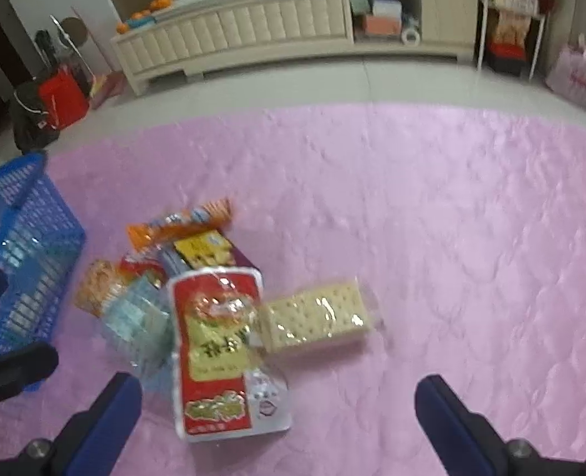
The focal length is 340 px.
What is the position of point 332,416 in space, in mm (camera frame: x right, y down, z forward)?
(28, 121, 208)

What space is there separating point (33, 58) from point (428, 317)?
389.4 centimetres

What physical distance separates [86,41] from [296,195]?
214.7 centimetres

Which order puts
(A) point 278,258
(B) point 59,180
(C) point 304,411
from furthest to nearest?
(B) point 59,180 > (A) point 278,258 > (C) point 304,411

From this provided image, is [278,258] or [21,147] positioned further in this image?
[21,147]

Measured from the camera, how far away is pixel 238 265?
282 millimetres

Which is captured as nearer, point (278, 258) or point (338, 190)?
point (278, 258)

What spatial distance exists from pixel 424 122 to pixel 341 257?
224 millimetres

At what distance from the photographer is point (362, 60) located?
4.649ft

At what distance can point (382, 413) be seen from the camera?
203mm

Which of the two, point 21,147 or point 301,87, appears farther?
point 21,147

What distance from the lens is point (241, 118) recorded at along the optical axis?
1.449 feet

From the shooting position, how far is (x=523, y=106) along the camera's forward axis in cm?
112.2

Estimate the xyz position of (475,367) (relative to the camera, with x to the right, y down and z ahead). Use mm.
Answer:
(135, 90, 209)

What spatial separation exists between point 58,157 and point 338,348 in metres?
0.589

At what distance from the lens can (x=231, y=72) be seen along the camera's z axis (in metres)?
1.532

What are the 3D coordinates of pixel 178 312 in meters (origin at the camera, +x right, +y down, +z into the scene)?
(-0.084, 0.053, 0.236)

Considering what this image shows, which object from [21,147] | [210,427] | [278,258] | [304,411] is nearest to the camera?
[210,427]

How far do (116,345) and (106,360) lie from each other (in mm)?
39

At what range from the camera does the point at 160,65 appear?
148.1 centimetres

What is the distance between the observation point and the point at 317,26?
131.7 centimetres

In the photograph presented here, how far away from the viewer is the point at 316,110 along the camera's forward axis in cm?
42.6

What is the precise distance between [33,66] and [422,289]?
3.912m
